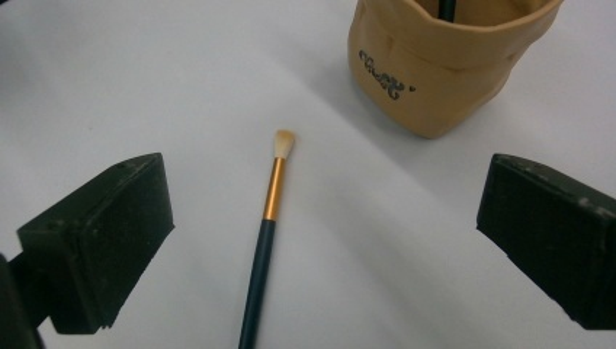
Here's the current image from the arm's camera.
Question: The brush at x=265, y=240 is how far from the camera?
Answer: It's 15.7 centimetres away.

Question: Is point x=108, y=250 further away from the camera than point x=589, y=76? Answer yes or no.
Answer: No

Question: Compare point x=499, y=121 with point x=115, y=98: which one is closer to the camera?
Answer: Point x=499, y=121 is closer to the camera.

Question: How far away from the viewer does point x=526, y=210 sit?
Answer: It's about 7.3 centimetres away.

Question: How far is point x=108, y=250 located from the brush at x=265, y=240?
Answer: Best guess: 9.7 centimetres.

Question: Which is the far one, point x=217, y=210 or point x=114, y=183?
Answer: I'd go with point x=217, y=210.

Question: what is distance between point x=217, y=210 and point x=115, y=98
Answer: Looks like 12.1 centimetres.

